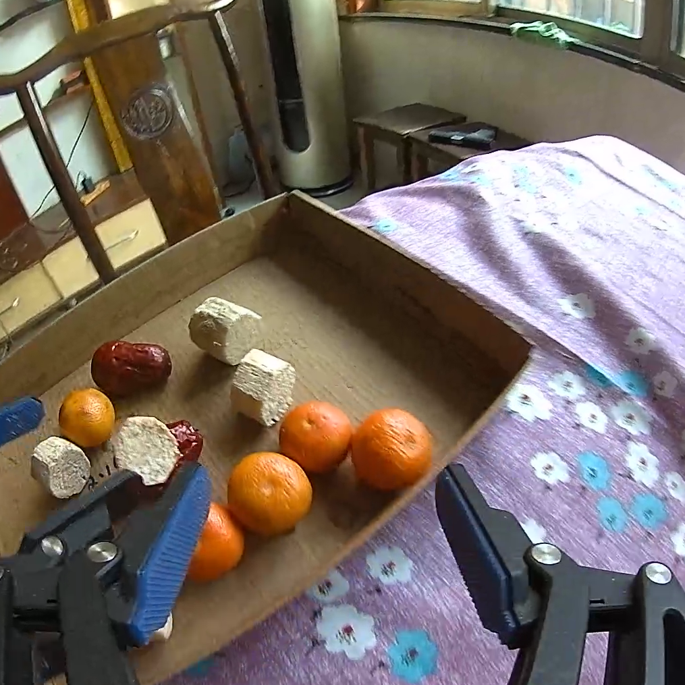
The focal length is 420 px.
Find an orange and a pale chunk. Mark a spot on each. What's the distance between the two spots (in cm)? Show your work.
Orange: pixel (268, 492), depth ~ 16.1 cm
Pale chunk: pixel (224, 329), depth ~ 20.8 cm
Gap across the image ~ 7.5 cm
Depth gap = 20.8 - 16.1 = 4.7 cm
Distance = sqrt(gap across the image**2 + depth gap**2) = sqrt(7.5**2 + 4.7**2) = 8.9 cm
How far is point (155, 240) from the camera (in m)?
1.559
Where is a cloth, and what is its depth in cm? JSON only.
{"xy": [670, 423], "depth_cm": 18.0}
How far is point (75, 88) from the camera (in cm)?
125.7
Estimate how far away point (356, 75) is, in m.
1.591
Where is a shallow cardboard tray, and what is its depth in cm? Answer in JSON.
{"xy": [374, 331], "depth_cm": 24.3}
